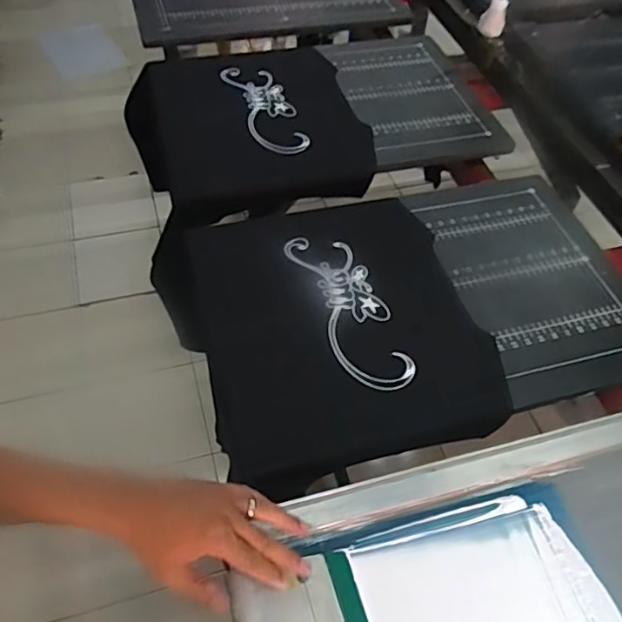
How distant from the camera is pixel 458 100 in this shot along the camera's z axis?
109.9 cm

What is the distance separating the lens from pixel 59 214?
191.9cm

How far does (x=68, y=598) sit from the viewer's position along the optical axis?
47.00 inches

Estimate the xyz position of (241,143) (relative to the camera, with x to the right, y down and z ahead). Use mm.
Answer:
(-141, -338, 1178)

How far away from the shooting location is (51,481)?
1.500ft

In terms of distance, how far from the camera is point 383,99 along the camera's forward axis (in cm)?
107.4

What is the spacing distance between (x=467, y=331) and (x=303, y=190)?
0.372m

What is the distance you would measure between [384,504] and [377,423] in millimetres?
105

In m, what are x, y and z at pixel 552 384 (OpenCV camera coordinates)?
(0.303, 0.094, 0.702)

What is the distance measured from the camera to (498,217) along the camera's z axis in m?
0.885

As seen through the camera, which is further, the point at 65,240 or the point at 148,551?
the point at 65,240

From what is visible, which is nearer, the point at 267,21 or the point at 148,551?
the point at 148,551

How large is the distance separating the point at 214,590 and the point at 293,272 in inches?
17.32

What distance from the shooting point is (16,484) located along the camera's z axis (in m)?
0.448

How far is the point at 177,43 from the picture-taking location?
1.162 meters

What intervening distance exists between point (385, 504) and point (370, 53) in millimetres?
903

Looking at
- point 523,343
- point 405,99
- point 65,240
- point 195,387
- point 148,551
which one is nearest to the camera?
point 148,551

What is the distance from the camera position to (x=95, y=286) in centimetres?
173.5

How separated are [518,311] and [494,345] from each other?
0.074 m

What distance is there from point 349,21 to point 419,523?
1051 mm

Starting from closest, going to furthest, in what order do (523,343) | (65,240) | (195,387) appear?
(523,343)
(195,387)
(65,240)

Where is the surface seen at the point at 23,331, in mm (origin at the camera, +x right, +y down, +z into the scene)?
(-825, 61, 1646)
